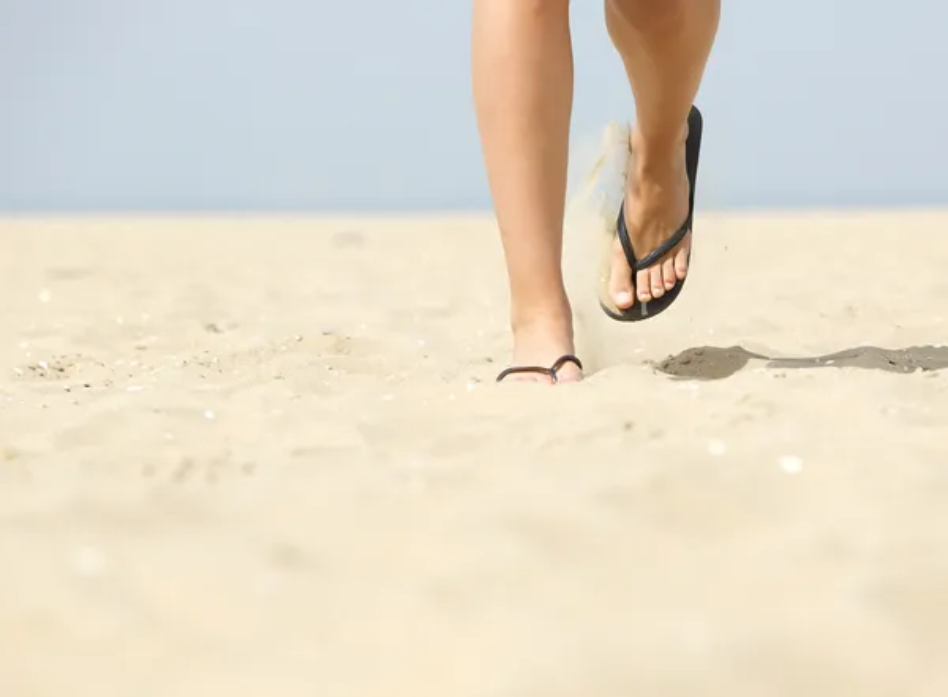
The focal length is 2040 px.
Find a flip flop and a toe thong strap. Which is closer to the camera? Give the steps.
Flip flop: pixel (665, 245), depth ~ 212.4 cm
Toe thong strap: pixel (542, 370), depth ~ 183.5 cm
Compare the depths: 183.5 < 212.4
Closer to the camera: toe thong strap
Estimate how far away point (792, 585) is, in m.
1.37
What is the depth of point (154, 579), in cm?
137.4
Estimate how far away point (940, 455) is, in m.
1.54
